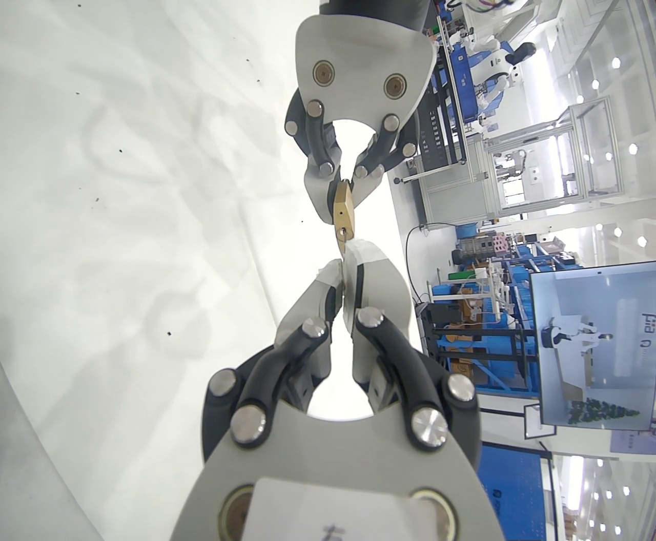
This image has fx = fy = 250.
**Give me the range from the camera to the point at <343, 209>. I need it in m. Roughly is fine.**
0.2

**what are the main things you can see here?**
two robot grippers, a small brass-colored piece, a white surface, a big screen, blue shelving

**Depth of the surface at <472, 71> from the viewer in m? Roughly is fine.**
3.0

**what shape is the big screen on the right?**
rectangular and flat

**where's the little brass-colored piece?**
it's between the tips of the two grippers, above the white surface.

